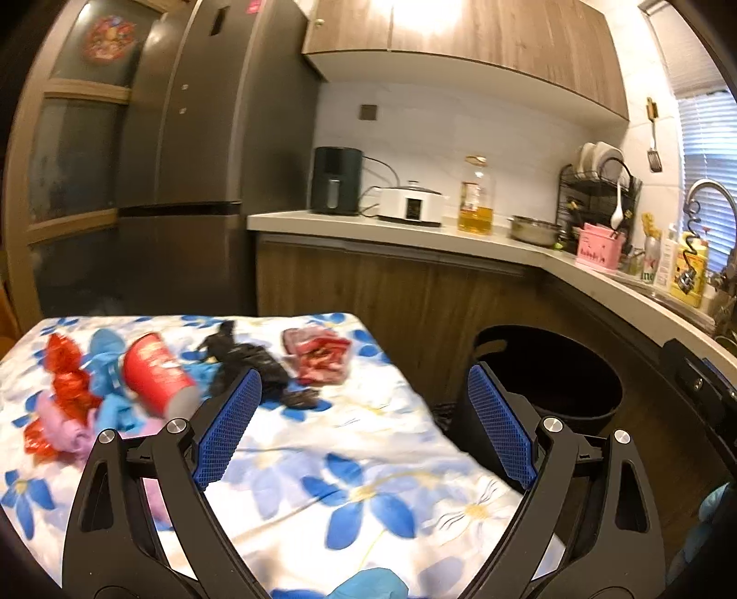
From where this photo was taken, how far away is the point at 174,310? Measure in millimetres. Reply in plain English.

921 millimeters, roughly.

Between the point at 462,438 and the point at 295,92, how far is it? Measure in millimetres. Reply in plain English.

Roughly 1313 millimeters in a straight line.

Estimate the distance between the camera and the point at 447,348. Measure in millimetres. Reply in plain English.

It's 928 millimeters away.

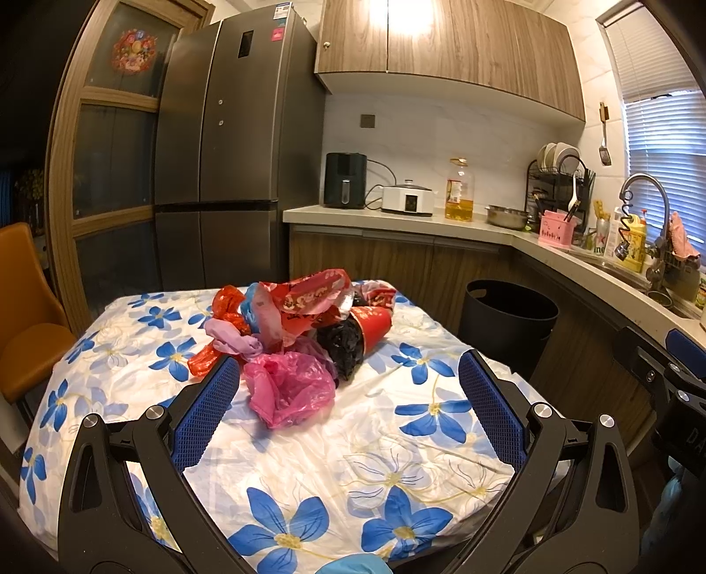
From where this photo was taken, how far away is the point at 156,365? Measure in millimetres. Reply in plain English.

312 millimeters, roughly.

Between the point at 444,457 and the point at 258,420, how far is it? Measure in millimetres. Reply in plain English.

Roughly 219 millimeters in a straight line.

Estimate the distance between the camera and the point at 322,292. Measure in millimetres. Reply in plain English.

It's 346 millimeters away.

